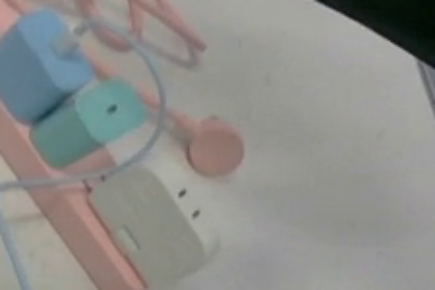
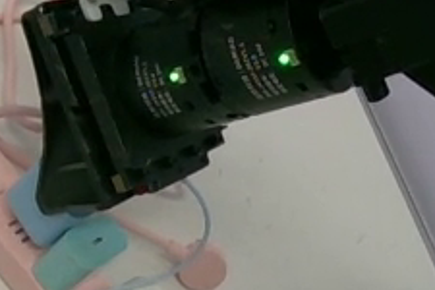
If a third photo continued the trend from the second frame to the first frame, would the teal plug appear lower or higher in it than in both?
higher
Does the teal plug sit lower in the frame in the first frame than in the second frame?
no
